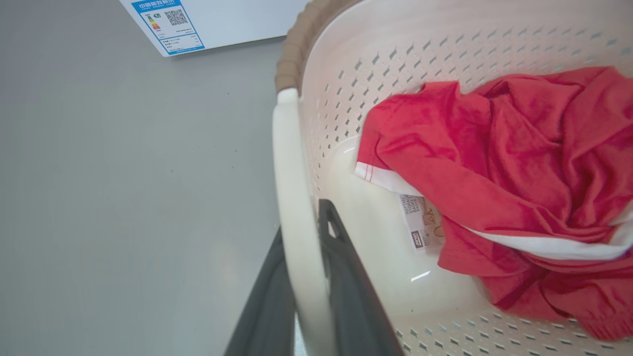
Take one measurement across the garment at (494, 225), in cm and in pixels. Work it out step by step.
Actual size ~ 18.8 cm
Opposite edges: (494, 80), (494, 304)
Size in the image = 304 - 80 = 224 px
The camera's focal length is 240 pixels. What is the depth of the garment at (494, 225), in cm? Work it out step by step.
Distance from the camera = focal length * actual size / size in the image = 240 * 18.8 / 224 = 20.1 cm
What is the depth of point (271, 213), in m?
0.231
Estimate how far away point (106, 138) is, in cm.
23.7
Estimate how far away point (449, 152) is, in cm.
20.0
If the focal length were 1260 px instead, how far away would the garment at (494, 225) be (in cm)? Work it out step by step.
Distance from the camera = focal length * actual size / size in the image = 1260 * 18.8 / 224 = 105.8 cm
